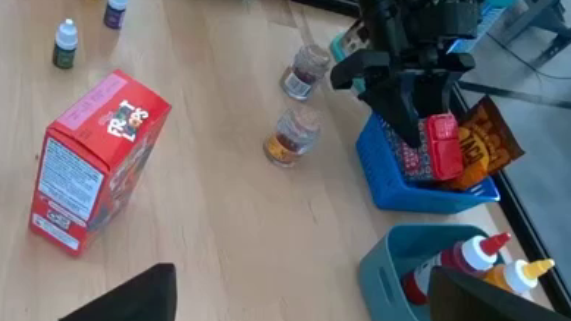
In the direction the gripper is pointing, how far off is the red carton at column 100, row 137?
A: 0.092 m B: 0.312 m C: 0.170 m
C
Exercise: find the lateral displacement from the fingertips to the red carton.
A: 0.103 m to the right B: 0.103 m to the left
B
